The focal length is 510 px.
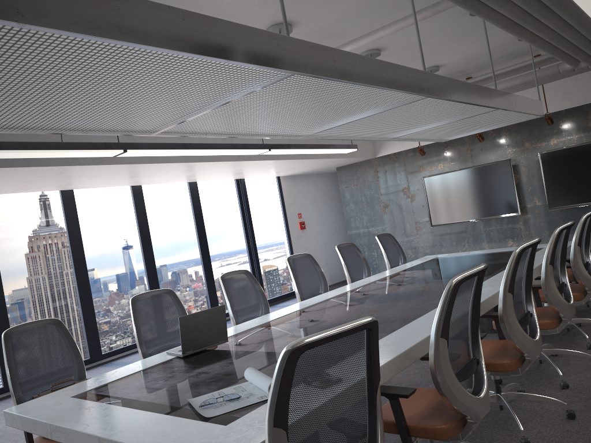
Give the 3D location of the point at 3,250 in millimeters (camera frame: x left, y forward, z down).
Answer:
(3801, 6668, 372)

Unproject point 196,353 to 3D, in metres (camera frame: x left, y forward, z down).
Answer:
(0.68, 3.53, 0.91)

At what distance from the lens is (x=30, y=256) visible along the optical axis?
22.7 ft

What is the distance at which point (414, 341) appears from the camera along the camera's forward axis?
2848 mm

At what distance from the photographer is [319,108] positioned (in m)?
3.77

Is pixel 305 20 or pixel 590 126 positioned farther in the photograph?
pixel 590 126

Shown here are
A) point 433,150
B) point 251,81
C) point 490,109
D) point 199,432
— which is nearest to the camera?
point 199,432

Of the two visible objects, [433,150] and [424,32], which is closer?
[424,32]

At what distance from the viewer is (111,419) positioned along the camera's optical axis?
7.93 feet

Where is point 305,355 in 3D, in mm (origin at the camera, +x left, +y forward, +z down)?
(-31, 1667, 437)

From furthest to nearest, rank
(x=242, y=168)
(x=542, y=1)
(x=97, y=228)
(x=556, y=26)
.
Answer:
(x=242, y=168)
(x=97, y=228)
(x=556, y=26)
(x=542, y=1)

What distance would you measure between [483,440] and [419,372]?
4.74 feet

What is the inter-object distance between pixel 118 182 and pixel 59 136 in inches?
77.1

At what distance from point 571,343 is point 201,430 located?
388 cm

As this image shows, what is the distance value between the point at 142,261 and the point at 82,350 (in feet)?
5.34

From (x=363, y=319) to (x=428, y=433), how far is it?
3.45 ft

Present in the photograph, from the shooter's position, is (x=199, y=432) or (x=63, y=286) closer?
(x=199, y=432)

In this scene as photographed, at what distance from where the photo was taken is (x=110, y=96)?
2611 millimetres

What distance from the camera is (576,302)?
4688 mm

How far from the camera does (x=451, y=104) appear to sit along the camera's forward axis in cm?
457

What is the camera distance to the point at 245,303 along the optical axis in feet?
15.8

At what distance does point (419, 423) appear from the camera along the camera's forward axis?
2.44 metres

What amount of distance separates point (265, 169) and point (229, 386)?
6.64m
